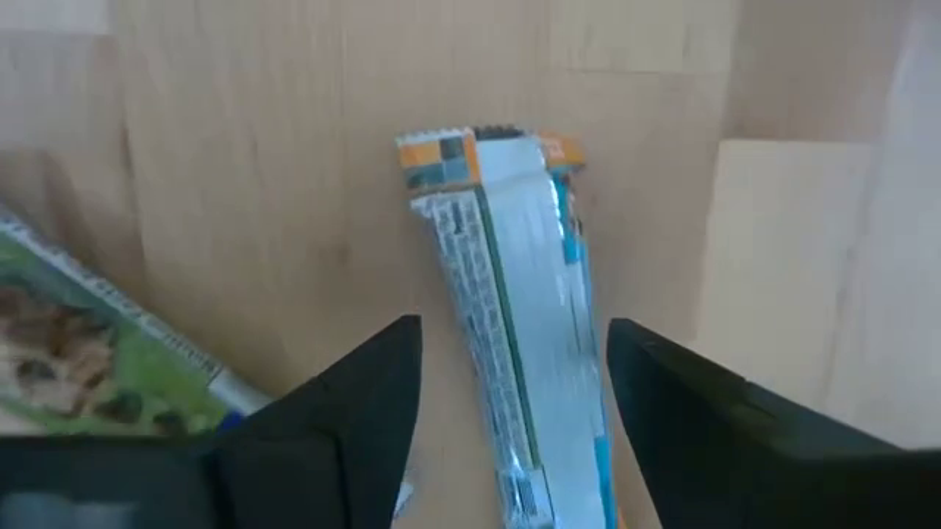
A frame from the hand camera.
Query: Is the green-labelled bar seen at x=88, y=346 located at the right of the gripper, in this picture?
Result: No.
